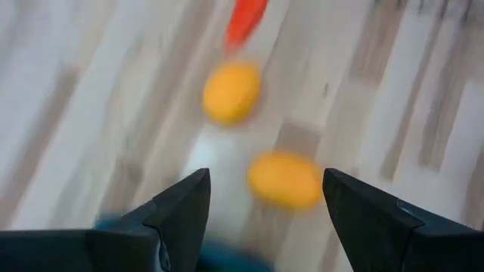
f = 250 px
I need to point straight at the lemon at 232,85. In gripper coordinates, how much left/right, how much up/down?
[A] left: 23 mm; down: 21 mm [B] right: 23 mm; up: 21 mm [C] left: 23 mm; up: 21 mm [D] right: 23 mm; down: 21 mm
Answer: [C] left: 23 mm; up: 21 mm
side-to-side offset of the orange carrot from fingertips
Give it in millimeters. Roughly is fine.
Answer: left: 9 mm
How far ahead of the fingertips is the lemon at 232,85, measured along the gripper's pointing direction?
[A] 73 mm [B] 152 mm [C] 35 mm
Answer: [B] 152 mm
